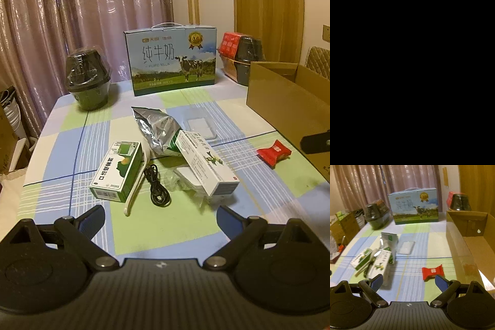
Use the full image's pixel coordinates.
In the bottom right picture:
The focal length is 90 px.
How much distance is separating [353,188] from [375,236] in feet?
4.93

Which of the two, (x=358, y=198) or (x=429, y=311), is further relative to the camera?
(x=358, y=198)

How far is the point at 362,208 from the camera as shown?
1.43 meters

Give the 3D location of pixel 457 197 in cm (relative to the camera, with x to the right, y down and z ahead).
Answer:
(23.6, -26.0, 40.5)

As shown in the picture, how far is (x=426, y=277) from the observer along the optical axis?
0.876 feet

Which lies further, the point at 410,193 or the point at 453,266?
the point at 410,193

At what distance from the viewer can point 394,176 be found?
3.691 feet

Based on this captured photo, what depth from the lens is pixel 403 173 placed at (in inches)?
43.97

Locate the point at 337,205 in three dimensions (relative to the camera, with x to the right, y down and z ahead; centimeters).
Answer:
(-152.2, -89.3, 134.9)

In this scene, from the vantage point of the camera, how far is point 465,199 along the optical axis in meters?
0.40

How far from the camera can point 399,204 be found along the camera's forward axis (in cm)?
50.2

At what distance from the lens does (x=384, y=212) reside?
578 mm

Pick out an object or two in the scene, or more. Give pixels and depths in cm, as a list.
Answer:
- open carton [485,246]: 33.5 cm
- red sweet [433,271]: 27.2 cm

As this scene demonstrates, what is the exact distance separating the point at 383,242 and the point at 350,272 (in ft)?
0.67

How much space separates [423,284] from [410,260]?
109 mm

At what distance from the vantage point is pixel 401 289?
0.26 metres

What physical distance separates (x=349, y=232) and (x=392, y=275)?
116.4 cm

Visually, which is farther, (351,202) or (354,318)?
(351,202)
